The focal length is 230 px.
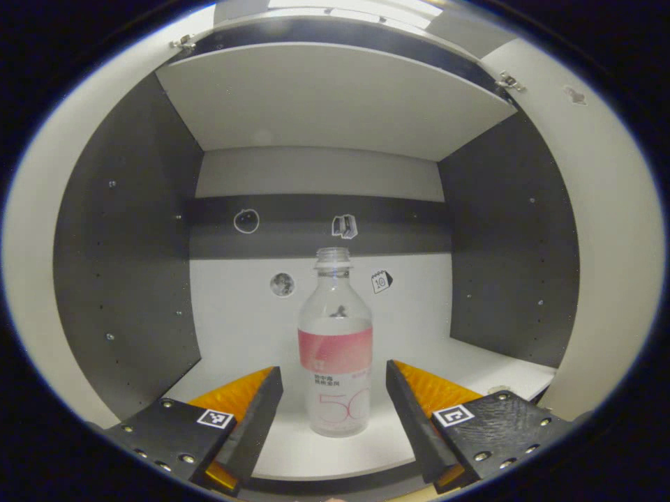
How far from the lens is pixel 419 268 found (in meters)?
0.392

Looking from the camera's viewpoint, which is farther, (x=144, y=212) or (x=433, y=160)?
(x=433, y=160)

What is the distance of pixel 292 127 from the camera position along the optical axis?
313mm

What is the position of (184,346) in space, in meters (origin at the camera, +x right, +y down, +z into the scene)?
(-0.223, 0.161, 0.247)

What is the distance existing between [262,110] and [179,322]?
376 mm

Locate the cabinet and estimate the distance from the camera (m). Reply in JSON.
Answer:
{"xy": [326, 104], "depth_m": 0.262}

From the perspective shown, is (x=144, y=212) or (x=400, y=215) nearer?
(x=144, y=212)

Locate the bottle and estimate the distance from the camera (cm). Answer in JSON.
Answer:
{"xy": [335, 348], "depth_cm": 15.2}

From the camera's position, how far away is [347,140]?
363 millimetres

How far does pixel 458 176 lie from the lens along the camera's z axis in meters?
0.381

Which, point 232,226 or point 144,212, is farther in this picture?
point 232,226

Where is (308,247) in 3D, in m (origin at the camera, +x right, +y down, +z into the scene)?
(-0.041, -0.007, 0.348)

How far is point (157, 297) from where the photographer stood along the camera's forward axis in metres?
0.203

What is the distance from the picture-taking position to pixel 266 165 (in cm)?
35.0

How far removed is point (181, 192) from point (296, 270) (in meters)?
0.232

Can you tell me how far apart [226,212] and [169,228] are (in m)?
0.103

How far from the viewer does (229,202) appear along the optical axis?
0.329 meters

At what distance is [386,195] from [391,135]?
130mm

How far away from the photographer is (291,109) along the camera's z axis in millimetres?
265
